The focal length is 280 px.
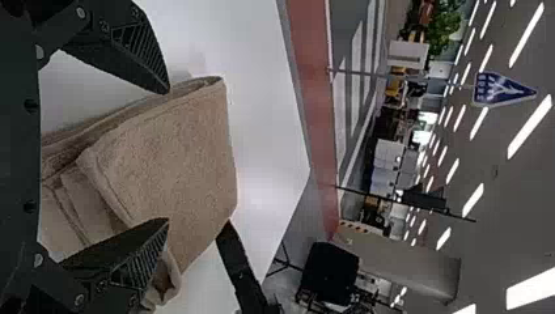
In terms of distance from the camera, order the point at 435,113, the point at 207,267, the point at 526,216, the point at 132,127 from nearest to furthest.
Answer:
the point at 132,127 < the point at 207,267 < the point at 526,216 < the point at 435,113

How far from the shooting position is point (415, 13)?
8223 mm

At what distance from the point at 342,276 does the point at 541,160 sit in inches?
123.82

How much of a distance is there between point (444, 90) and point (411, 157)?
231.6cm

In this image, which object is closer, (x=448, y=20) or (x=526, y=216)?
(x=526, y=216)

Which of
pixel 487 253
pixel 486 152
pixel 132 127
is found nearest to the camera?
pixel 132 127

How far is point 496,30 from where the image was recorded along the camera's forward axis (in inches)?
268.02

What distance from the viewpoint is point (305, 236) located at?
4.230 meters

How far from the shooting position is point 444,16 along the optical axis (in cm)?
796.7

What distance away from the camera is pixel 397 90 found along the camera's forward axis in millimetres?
7930

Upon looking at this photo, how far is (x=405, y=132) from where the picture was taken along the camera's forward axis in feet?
27.992

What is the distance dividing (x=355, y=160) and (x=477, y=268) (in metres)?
2.998

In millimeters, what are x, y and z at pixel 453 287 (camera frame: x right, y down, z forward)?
(3040, 2274, 4849)

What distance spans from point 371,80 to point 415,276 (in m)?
3.935

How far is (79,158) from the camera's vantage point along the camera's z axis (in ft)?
0.641

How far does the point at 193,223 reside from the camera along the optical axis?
31.2 centimetres

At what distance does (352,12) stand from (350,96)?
1.321 m

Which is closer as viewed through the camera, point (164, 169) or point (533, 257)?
point (164, 169)

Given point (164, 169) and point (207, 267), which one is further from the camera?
point (207, 267)

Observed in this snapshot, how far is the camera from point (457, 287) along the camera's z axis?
495.1 cm

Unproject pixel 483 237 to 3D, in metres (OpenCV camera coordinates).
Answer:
(3.545, 1.408, 4.829)

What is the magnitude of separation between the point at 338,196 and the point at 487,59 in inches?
205.96

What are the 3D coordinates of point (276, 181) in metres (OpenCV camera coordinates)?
(-0.002, 0.055, 0.614)
